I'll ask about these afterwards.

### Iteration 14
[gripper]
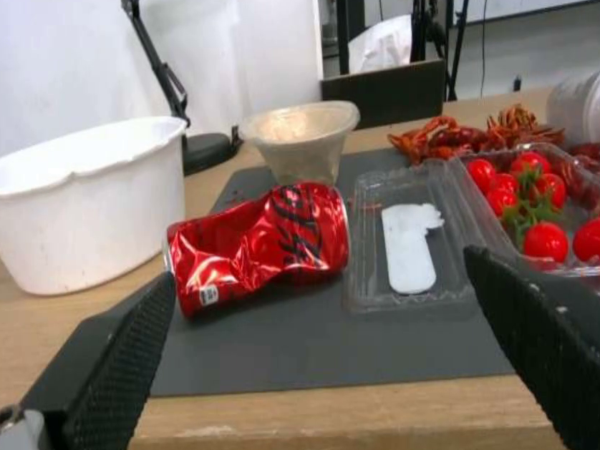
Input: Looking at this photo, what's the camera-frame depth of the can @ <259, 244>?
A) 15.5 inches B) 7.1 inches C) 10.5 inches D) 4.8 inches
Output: C
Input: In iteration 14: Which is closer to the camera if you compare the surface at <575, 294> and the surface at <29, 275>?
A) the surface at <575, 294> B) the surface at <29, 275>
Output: A
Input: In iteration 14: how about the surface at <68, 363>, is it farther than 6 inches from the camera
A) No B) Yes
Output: A

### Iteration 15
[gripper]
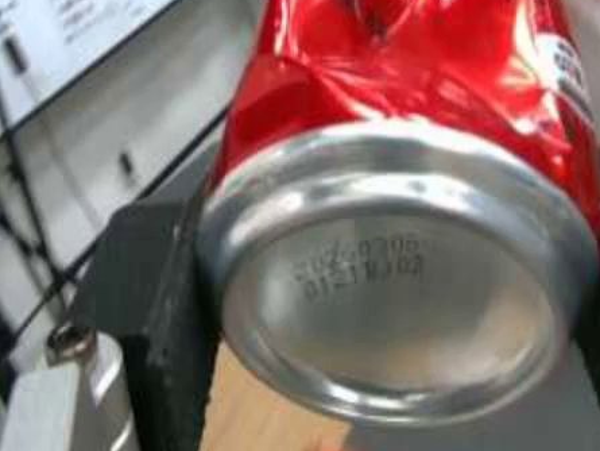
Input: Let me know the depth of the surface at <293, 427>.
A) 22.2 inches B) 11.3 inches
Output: A
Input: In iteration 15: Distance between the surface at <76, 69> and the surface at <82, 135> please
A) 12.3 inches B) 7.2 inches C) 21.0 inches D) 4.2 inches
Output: A
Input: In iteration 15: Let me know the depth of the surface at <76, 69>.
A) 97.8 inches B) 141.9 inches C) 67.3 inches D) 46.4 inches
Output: A
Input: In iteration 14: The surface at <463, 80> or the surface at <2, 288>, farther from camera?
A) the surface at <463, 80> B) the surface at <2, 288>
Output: A
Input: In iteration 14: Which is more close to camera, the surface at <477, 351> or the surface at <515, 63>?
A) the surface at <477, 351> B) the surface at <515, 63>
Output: A
